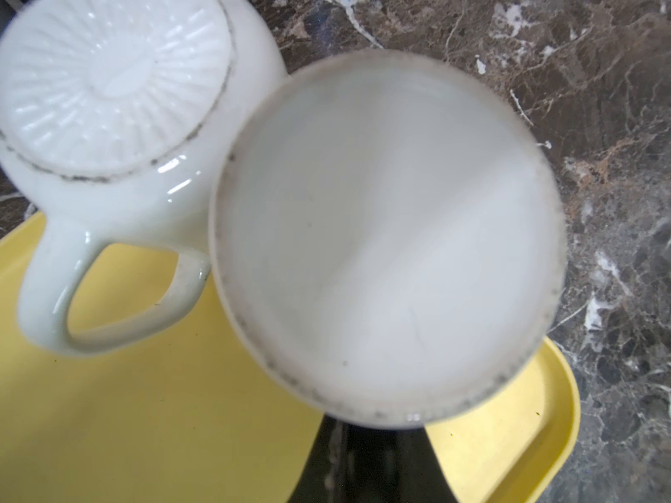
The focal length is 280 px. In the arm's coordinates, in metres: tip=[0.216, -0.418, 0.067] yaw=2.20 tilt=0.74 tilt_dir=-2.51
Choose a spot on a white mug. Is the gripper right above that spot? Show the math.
White mug: at (126, 89)
Spot straight below the gripper: (367, 387)
Gap right in the image ≈ -0.071 m
Gap up in the image ≈ 0.090 m
Image right, in the arm's axes = (cos(yaw), sin(yaw)) = (cos(2.20), sin(2.20)) = (-0.589, 0.808)
Image up, in the arm's axes = (-sin(yaw), cos(yaw)) = (-0.808, -0.589)
Move = gap right × image right + gap up × image up = -0.071 × (-0.589, 0.808) + 0.090 × (-0.808, -0.589) = (-0.031, -0.110) m
New position = tip + move = (0.216, -0.418) + (-0.031, -0.110) = (0.185, -0.528) m
Distance to move = √((-0.031)² + (-0.110)²) = 0.114 m
Lined up (within 0.02 m)? 0.114 ≥ 0.02, so no
